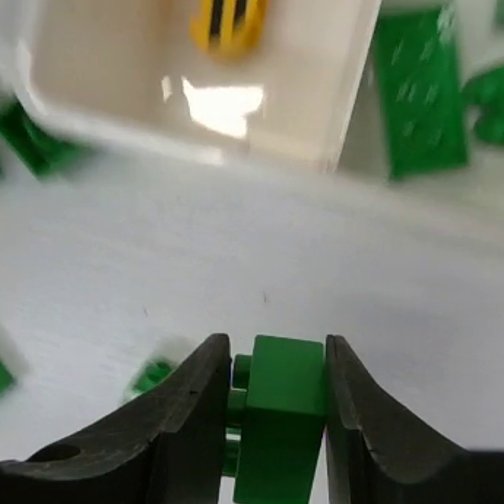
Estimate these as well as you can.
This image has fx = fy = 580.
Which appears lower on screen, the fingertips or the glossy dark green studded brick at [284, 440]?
the glossy dark green studded brick at [284, 440]
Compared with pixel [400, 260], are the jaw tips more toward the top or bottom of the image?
bottom
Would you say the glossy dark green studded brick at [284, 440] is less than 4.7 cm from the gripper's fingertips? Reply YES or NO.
YES
